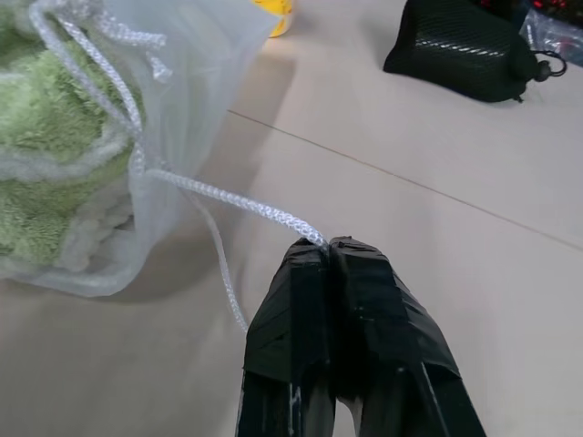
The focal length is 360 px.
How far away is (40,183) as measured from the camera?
121 mm

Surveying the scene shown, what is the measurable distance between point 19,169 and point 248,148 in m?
0.127

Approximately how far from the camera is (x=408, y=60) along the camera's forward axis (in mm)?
324

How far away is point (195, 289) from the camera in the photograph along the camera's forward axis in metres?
0.150

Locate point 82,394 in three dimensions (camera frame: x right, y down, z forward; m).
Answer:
(-0.068, 0.058, 0.118)

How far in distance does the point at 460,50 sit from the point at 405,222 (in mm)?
200

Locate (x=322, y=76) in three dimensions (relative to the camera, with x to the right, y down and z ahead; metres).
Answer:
(0.031, -0.122, 0.306)

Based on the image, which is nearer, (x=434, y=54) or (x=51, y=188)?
(x=51, y=188)

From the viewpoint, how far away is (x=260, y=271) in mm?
162

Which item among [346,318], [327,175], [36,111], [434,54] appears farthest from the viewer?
[434,54]

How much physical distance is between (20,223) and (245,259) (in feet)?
0.284

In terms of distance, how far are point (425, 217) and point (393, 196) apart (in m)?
0.024

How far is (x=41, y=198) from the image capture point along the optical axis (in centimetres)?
12.6

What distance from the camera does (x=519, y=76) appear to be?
1.057 ft

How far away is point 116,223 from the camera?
5.86 inches

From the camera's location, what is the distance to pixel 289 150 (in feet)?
0.757

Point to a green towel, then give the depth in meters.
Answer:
(56, 119), 0.111 meters

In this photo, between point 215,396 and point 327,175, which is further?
point 327,175
